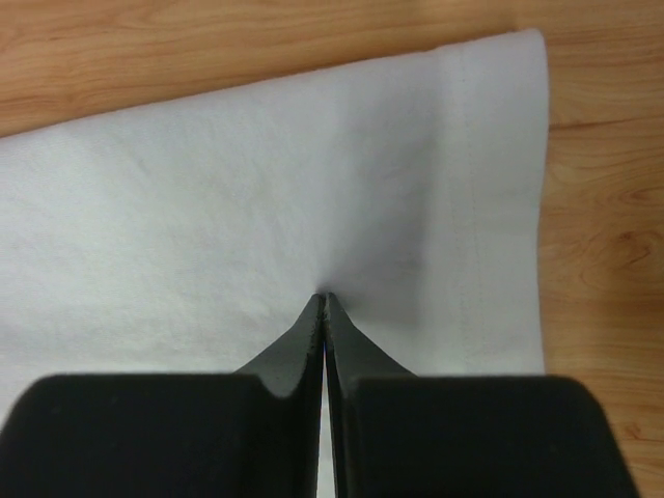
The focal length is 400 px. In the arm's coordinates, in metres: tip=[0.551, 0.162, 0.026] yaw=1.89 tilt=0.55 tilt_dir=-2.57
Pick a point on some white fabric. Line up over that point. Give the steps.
White fabric: at (173, 230)
Where the gripper would land: (324, 301)
Error right in the image ≈ -0.056 m
Error up in the image ≈ 0.026 m
Image right, in the arm's axes = (cos(yaw), sin(yaw)) = (cos(1.89), sin(1.89)) = (-0.314, 0.949)
Image up, in the arm's axes = (-sin(yaw), cos(yaw)) = (-0.949, -0.314)
Move = error right × image right + error up × image up = -0.056 × (-0.314, 0.949) + 0.026 × (-0.949, -0.314) = (-0.007, -0.061) m
New position = tip + move = (0.551, 0.162) + (-0.007, -0.061) = (0.544, 0.101) m
Length of the move = √((-0.007)² + (-0.061)²) = 0.061 m
Lined up already (within 0.02 m)? 0.061 ≥ 0.02, so no
